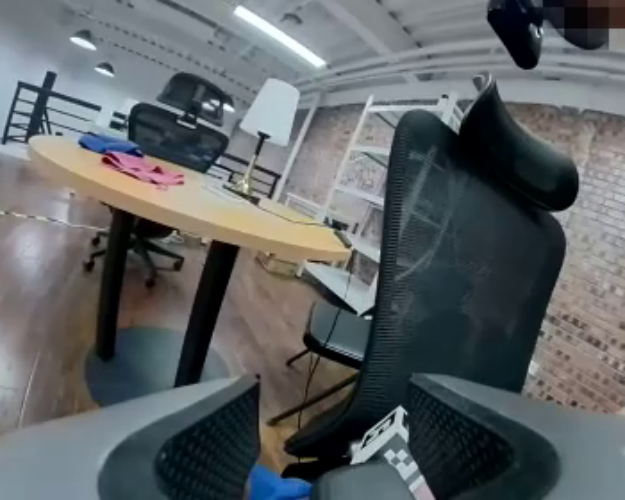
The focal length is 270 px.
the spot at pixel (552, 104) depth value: 155 centimeters
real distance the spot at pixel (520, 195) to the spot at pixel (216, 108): 131 centimeters
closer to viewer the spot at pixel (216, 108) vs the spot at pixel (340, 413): the spot at pixel (340, 413)
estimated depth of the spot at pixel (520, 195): 42 centimeters
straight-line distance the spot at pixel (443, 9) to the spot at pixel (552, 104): 131 centimeters
